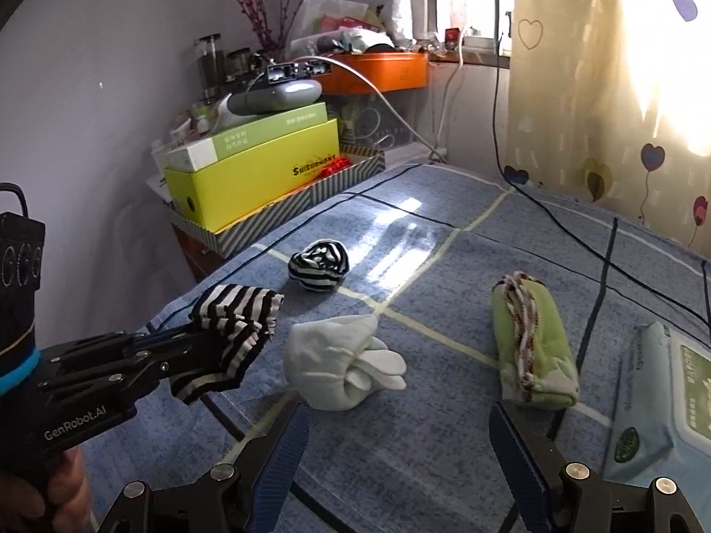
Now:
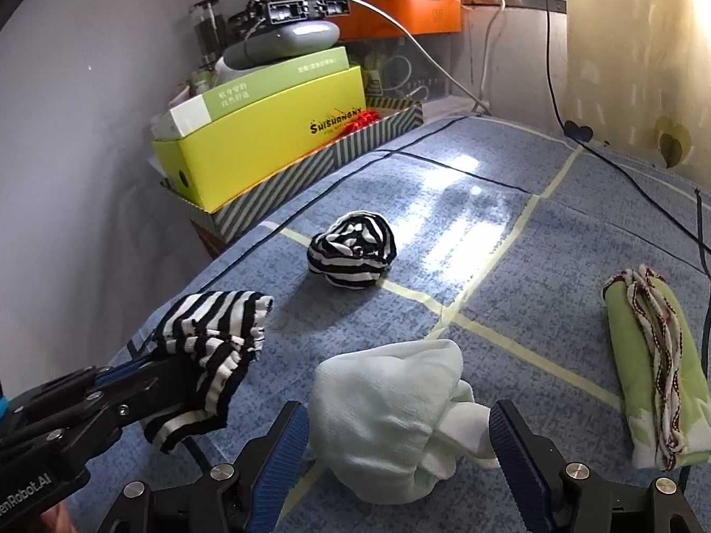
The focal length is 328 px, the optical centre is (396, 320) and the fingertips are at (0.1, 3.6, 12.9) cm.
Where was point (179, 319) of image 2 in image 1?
[212, 303]
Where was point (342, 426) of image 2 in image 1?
[302, 356]
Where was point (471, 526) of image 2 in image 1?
[384, 434]
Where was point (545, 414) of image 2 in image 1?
[439, 369]
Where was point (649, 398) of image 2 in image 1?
[511, 355]
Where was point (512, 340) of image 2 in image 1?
[421, 324]
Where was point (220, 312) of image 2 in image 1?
[243, 302]
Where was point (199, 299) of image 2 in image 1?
[224, 290]
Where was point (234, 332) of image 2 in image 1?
[254, 318]
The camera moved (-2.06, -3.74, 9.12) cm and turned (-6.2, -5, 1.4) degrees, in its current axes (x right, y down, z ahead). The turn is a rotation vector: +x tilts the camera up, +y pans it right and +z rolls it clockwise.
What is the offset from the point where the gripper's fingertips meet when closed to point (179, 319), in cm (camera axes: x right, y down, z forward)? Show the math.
In image 1: (212, 303)
Lens distortion: large, but it mostly cancels out here
Without the rotation = (212, 303) rotated by (6.2, 5, -1.4) degrees = (246, 273)
Shift in x = 246 - 179 = 67 px
Pixels from centre = 246 - 396 = -150 px
Depth = (focal length * move right - pixels from centre * move ahead) / shift = (328 * (-2.06) - (-150) * 9.12) / 67 = (-675.68 - (-1368)) / 67 = 692.32 / 67 = 10.3 cm
Right of the camera ≈ -8.1 cm
Down from the camera ≈ -0.1 cm
From the fingertips = (right, down, depth) - fingertips = (-8.1, -0.1, 10.3) - (0.1, 3.6, 12.9) = (-8.2, -3.7, -2.6) cm
Between the fingers? no
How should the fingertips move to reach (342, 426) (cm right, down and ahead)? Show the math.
In image 1: (302, 356)
Lens distortion: small
Without the rotation = (302, 356) rotated by (6.2, 5, -1.4) degrees = (333, 322)
Shift in y = 322 - 426 = -104 px
Pixels from centre = 322 - 320 = 2 px
Depth = (focal length * move down - pixels from centre * move ahead) / shift = (328 * (-3.74) - 2 * 9.12) / (-104) = (-1226.72 - 18.24) / (-104) = -1244.96 / (-104) = 12.0 cm
Right of the camera ≈ -2.1 cm
Down from the camera ≈ 4.1 cm
From the fingertips = (right, down, depth) - fingertips = (-2.1, 4.1, 12.0) - (0.1, 3.6, 12.9) = (-2.2, 0.5, -0.9) cm
Between the fingers? maybe
